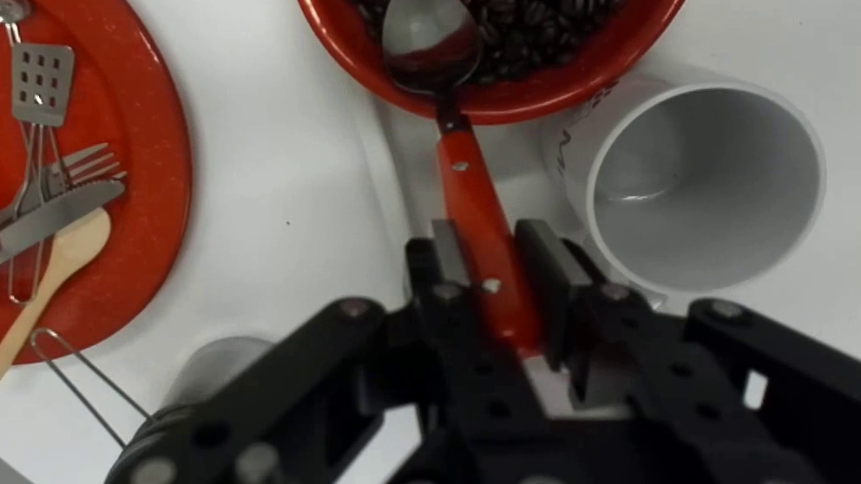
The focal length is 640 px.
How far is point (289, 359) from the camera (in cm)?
10.7
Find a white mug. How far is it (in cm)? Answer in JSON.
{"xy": [684, 158], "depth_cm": 30.6}
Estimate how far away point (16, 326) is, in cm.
36.2
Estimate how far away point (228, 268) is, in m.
0.363
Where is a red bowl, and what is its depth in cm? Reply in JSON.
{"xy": [556, 88], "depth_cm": 26.3}
